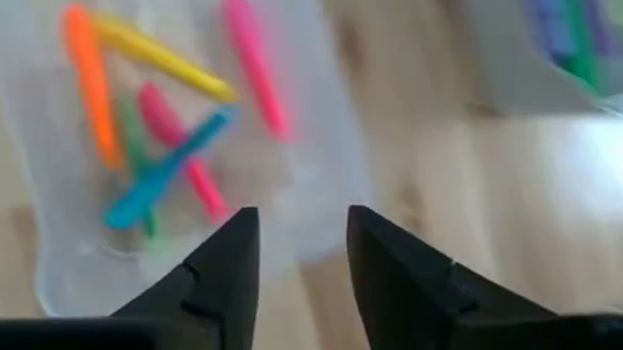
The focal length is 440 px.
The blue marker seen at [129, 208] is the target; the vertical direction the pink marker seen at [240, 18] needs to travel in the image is down.
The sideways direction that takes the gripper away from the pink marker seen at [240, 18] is right.
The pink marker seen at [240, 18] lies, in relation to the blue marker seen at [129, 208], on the right side of it in the image.
